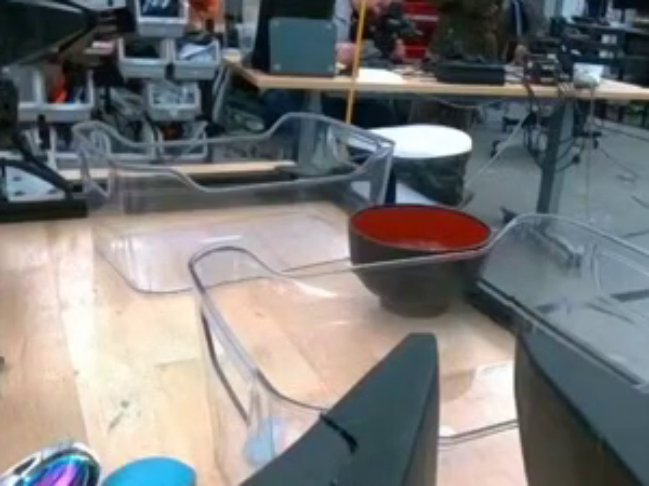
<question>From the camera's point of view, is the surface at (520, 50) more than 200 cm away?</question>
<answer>yes</answer>
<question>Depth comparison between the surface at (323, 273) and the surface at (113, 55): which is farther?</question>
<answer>surface at (113, 55)</answer>
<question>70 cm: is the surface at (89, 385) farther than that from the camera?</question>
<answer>no</answer>
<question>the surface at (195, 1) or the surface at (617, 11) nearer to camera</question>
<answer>surface at (195, 1)</answer>
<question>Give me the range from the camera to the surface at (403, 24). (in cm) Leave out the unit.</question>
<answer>293</answer>
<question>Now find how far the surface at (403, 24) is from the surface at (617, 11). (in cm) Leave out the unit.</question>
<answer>305</answer>
